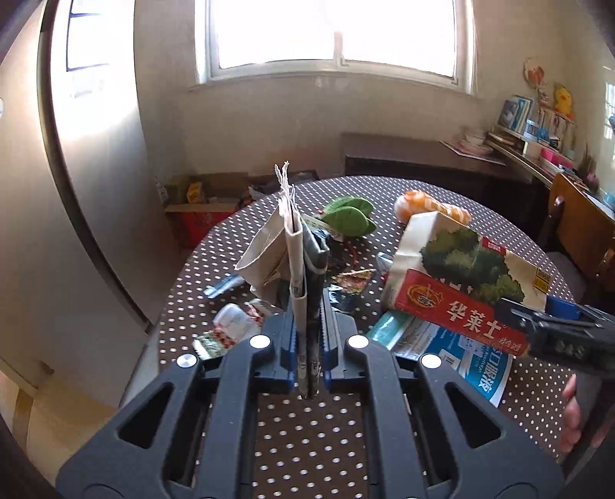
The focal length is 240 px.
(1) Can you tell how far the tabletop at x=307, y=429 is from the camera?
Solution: around 4.9 inches
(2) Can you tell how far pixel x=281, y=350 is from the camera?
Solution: around 3.0 inches
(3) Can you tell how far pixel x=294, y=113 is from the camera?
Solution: around 41.5 inches
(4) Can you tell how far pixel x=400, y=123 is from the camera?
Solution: around 40.5 inches
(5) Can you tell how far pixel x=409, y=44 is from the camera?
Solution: around 33.7 inches
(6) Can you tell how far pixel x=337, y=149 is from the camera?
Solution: around 45.3 inches
